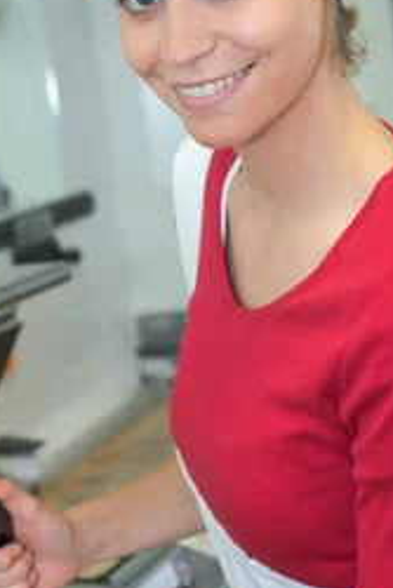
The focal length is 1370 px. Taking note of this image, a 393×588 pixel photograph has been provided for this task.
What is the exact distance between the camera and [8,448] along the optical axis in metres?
1.66

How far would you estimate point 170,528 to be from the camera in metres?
1.06

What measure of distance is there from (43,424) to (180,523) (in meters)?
0.93

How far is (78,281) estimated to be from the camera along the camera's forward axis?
7.00ft

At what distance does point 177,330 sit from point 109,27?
521 mm

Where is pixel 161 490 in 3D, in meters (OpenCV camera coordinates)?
(-0.03, 0.15, 1.06)

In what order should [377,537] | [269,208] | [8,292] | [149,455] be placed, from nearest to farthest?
[377,537] < [269,208] < [8,292] < [149,455]

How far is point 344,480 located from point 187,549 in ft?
1.66

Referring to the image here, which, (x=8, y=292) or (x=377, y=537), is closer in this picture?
(x=377, y=537)

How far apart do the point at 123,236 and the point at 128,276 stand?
69mm

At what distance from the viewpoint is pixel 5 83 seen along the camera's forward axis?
2.07 m

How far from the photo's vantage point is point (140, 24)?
79 centimetres

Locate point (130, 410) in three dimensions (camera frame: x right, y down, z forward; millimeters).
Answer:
(-102, 181, 2134)

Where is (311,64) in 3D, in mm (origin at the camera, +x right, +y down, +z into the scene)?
(65, -129, 792)

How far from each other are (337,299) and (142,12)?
20 centimetres

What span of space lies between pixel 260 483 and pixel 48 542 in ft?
0.68

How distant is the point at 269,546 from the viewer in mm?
862

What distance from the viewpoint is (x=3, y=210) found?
2.01 m

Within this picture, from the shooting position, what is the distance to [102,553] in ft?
3.40

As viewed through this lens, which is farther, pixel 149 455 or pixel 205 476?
pixel 149 455

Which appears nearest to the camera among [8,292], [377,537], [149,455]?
[377,537]

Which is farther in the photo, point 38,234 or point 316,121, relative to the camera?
point 38,234

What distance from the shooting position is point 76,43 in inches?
88.8
